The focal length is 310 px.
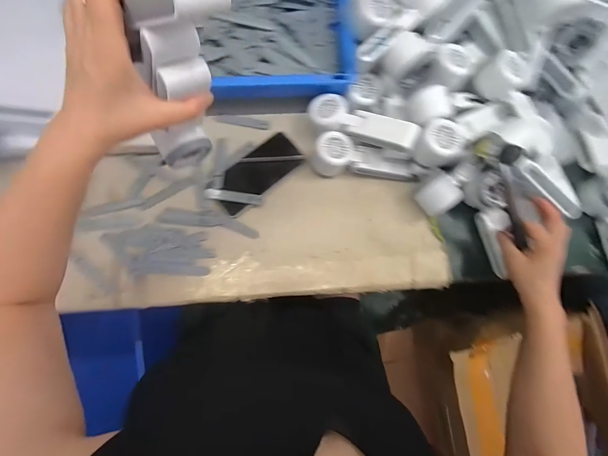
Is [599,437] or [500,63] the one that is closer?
[500,63]

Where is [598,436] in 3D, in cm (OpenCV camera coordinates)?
(70.8, 50.0, 73.4)

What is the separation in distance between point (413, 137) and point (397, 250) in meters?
0.176

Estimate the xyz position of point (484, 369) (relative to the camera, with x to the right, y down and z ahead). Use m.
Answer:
(0.393, 0.309, 0.665)

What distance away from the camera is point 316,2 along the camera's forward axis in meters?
0.504

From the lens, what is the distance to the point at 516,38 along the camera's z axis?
1.477 ft

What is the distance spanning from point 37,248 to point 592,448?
46.82 inches

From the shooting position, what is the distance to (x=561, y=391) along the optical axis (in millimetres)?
368

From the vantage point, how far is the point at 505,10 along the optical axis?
0.451 m

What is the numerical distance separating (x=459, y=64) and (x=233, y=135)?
14.40 inches

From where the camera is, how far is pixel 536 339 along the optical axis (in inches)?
15.54

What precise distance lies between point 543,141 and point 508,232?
15.0 centimetres

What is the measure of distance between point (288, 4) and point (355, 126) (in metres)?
0.235

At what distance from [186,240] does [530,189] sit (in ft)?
1.698

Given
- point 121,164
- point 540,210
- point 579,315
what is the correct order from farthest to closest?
point 579,315, point 121,164, point 540,210

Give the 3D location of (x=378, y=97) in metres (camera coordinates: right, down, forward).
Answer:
(0.119, -0.209, 0.490)

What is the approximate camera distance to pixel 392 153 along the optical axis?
47.9 cm

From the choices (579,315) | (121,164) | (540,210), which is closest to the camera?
(540,210)

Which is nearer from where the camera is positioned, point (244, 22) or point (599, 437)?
point (244, 22)

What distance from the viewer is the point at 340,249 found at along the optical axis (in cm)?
48.9

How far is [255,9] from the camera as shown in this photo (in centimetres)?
47.4

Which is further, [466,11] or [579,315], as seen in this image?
[579,315]

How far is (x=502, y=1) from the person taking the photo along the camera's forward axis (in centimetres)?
45.1
